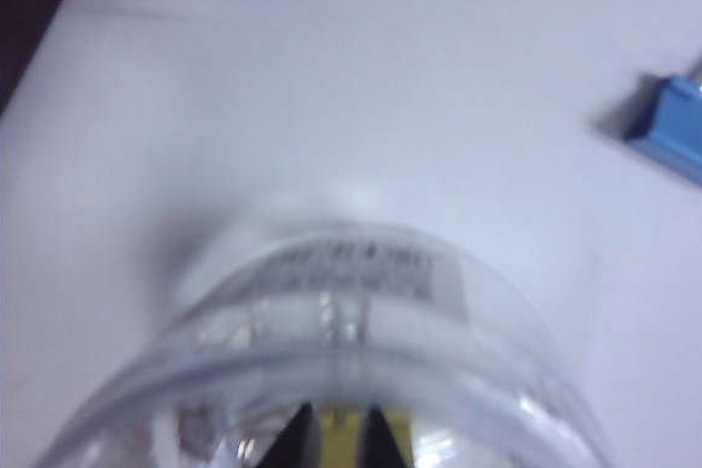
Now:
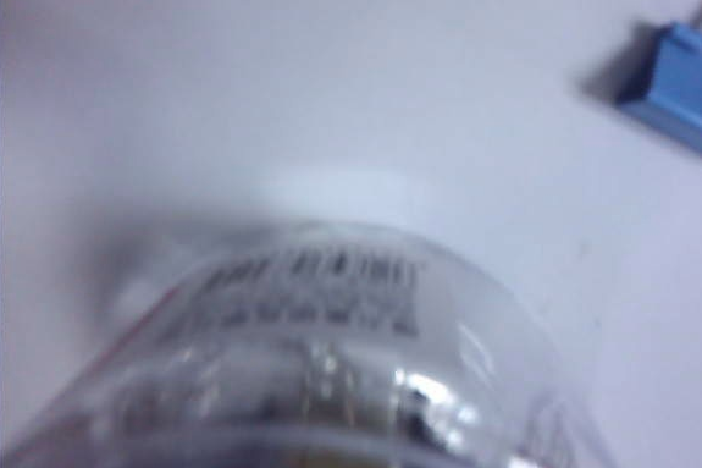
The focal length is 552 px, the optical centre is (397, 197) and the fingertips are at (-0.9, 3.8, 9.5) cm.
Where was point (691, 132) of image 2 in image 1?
[688, 165]
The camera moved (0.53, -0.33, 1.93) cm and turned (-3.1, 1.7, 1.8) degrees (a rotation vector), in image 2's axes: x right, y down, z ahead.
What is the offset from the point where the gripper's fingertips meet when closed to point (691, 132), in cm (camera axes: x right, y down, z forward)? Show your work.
Match in image 1: (688, 165)
Lens distortion: small
Corrected for the turn = (688, 165) rotated by (3.1, -1.7, -1.8) degrees = (667, 127)
Parallax in x = 667 - 691 = -24 px
Pixels from centre = 667 - 397 = 270 px
Depth = (focal length * move right - pixels from centre * move ahead) / parallax = (552 * 0.53 - 270 * 1.93) / (-24) = (292.56 - 521.1) / (-24) = -228.54 / (-24) = 9.5 cm
Right of the camera = (x - centre x) * depth / focal length = (691 - 397) * 9.5 / 552 = 5.1 cm
Down from the camera = (y - centre y) * depth / focal length = (132 - 197) * 9.5 / 552 = -1.1 cm
From the fingertips = (right, down, depth) - fingertips = (5.1, -1.1, 9.5) - (-0.9, 3.8, 9.5) = (6.0, -4.9, 0.0) cm
If I closed now, would that point be between the fingertips? no
